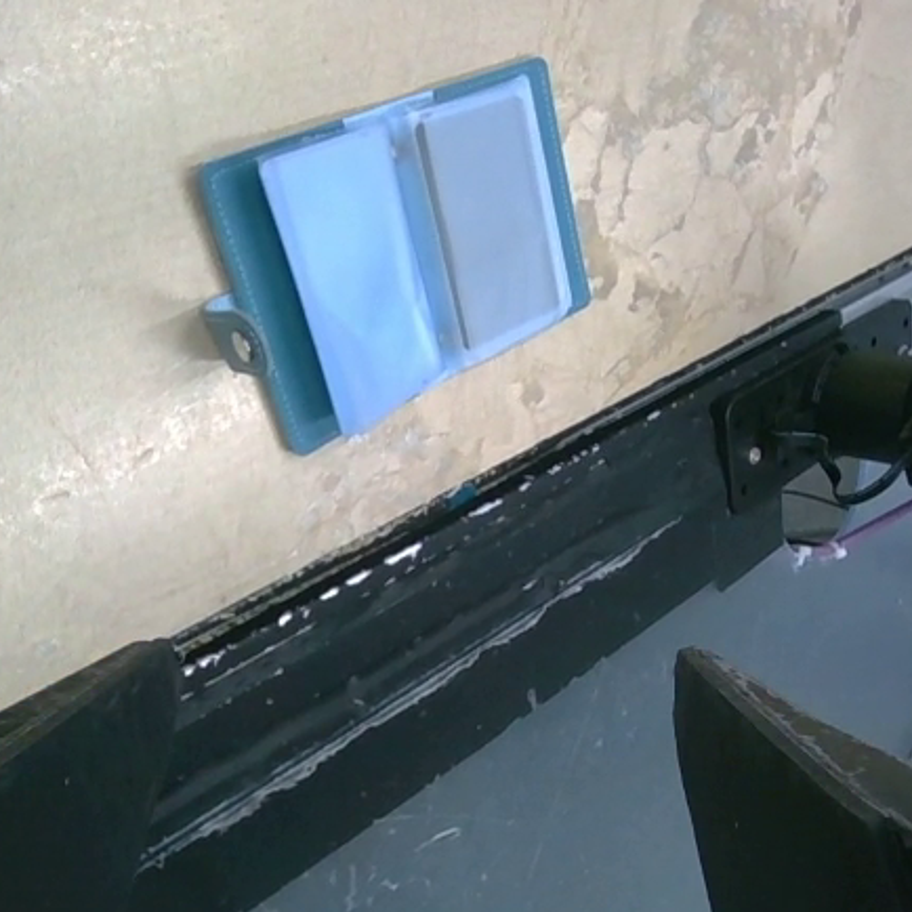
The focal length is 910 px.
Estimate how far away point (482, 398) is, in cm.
38.7
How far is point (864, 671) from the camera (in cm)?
67.1
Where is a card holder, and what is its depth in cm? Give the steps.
Pixel: (391, 219)
Edges: (349, 115), (438, 381)
Apparent size = sqrt((438 - 349)^2 + (381 - 115)^2) = 280 px
Physical size ≈ 10.0 cm
Distance from the camera = focal length * physical size / apparent size = 910 * 10.0 / 280 = 32.5 cm
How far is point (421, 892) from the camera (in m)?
0.42
